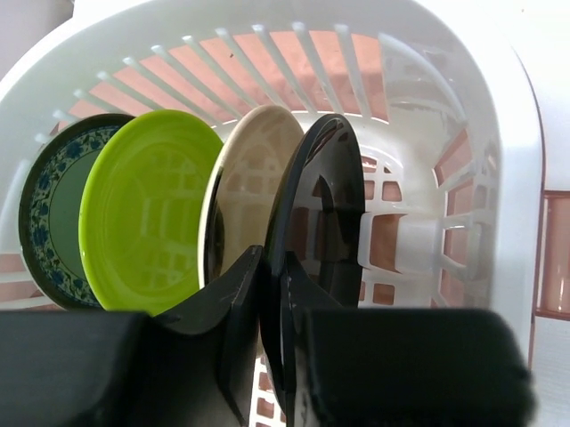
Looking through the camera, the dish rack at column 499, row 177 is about 11.0 centimetres away.
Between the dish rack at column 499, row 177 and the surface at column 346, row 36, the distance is 10.0 centimetres.
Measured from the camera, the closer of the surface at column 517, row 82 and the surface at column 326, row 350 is the surface at column 326, row 350.
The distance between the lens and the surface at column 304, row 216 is 16.9 centimetres.
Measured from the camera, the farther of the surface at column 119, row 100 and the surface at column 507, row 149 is the surface at column 119, row 100.
